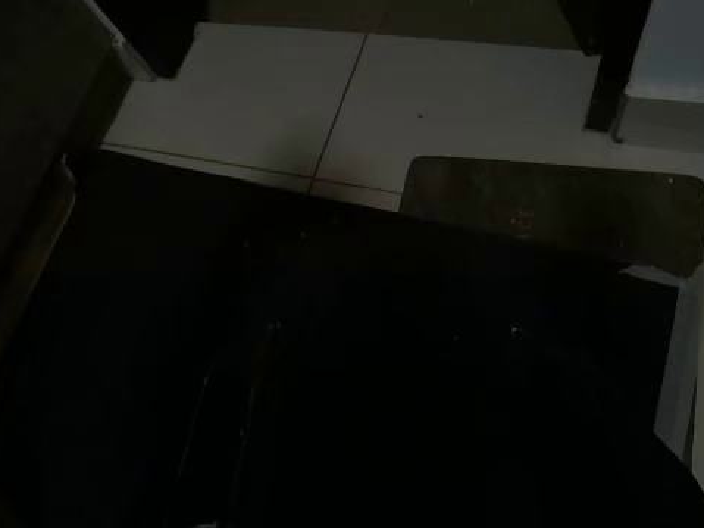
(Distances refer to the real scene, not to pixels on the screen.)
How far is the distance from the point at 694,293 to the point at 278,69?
26.89 inches

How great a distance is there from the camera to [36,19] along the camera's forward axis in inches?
31.45

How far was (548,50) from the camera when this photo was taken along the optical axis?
33.94 inches

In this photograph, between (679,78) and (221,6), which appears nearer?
(679,78)

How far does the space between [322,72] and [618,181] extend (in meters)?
0.47

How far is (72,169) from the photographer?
919 millimetres

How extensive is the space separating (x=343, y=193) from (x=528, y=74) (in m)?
0.32

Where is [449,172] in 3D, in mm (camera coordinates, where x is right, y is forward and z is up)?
(135, 825, 128)

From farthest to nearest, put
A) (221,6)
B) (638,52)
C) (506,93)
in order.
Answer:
(221,6)
(506,93)
(638,52)

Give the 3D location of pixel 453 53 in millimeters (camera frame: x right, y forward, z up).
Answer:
(155, 902, 321)

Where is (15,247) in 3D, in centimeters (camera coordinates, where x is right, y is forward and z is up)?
(-50.0, 87.2, 2.5)

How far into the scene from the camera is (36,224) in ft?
2.94

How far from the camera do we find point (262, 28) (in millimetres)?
1007

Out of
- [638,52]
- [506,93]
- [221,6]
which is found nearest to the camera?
[638,52]

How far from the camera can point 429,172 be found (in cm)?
83.2

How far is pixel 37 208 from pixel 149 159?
181mm

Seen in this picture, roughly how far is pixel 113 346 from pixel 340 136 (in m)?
0.45

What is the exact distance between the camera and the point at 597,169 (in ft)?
2.53

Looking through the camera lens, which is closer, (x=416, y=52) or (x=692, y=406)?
(x=692, y=406)

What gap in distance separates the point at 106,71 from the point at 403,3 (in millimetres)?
492

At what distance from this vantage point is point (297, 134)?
0.91m

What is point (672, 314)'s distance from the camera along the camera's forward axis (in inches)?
26.95
